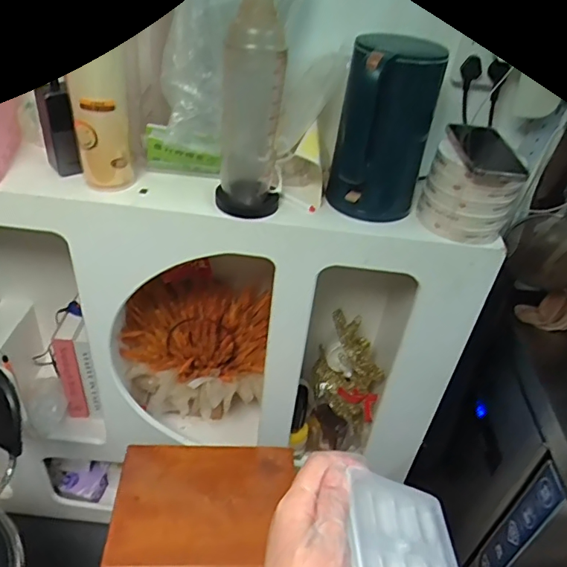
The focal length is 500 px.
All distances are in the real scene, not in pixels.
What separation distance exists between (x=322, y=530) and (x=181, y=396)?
85.4 centimetres

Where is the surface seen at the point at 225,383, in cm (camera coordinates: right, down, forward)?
(-13.5, 23.2, 116.3)

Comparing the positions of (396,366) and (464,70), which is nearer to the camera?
(464,70)

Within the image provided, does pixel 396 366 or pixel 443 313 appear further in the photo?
pixel 396 366

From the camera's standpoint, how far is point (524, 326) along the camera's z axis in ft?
3.381

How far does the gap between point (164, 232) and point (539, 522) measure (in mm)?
796

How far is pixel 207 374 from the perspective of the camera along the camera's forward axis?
1.155 metres

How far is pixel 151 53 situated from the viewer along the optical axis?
2.664 ft

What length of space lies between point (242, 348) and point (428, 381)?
41.6 centimetres

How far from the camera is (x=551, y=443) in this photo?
0.853 m

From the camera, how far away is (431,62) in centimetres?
71.3

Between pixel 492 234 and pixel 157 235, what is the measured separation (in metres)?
0.538

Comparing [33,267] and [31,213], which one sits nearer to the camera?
[31,213]

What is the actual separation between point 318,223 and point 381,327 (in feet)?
1.532

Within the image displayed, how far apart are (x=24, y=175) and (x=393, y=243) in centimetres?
61.7

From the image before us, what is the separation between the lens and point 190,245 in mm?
844

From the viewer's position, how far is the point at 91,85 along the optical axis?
0.710 meters

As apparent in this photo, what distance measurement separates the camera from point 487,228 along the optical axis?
77.4 cm

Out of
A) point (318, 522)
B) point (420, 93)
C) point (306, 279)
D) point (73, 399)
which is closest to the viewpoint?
point (318, 522)

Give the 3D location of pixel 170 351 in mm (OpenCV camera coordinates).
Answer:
(-256, 155, 1143)

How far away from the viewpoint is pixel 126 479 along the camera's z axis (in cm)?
88.5

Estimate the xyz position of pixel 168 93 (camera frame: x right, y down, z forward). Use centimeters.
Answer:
(-17.6, -29.1, 76.9)

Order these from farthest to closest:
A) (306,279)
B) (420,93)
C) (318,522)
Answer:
(306,279) > (420,93) > (318,522)
